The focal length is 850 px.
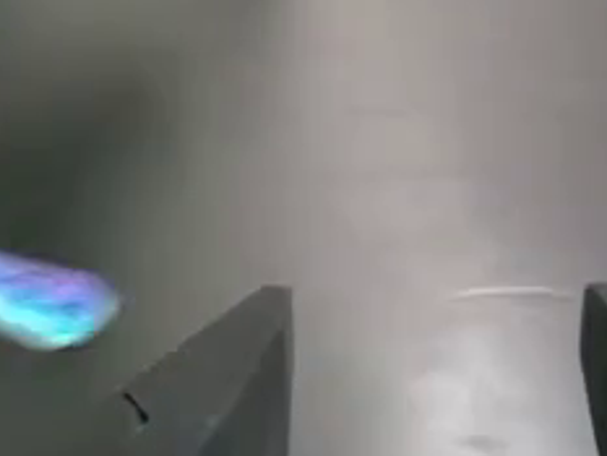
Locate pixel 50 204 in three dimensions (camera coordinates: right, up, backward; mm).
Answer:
(-74, 7, -256)

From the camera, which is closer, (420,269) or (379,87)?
(420,269)

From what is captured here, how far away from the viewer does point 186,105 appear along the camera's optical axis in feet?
0.895

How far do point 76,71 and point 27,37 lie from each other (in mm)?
22

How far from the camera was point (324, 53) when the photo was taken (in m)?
0.284

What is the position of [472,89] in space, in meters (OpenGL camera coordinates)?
(0.057, 0.046, -0.279)

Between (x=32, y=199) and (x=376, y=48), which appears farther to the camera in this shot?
(x=376, y=48)

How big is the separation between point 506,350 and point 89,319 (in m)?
0.117

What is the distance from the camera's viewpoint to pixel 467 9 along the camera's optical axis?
29.5 cm

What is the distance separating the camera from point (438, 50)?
0.286 metres

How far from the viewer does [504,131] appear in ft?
0.892

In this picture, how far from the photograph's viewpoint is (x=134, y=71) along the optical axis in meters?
0.278

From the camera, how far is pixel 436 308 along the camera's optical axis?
0.244 meters

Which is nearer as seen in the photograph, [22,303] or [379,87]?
[22,303]

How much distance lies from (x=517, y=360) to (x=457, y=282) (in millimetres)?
28

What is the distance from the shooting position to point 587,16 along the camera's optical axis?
295 millimetres

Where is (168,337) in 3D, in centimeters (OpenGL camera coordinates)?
(-3.7, -3.0, -23.9)

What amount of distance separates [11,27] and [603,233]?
20.3cm

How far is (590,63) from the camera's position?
0.286m

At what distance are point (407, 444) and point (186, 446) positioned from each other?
0.550 ft

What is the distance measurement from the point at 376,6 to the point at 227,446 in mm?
242
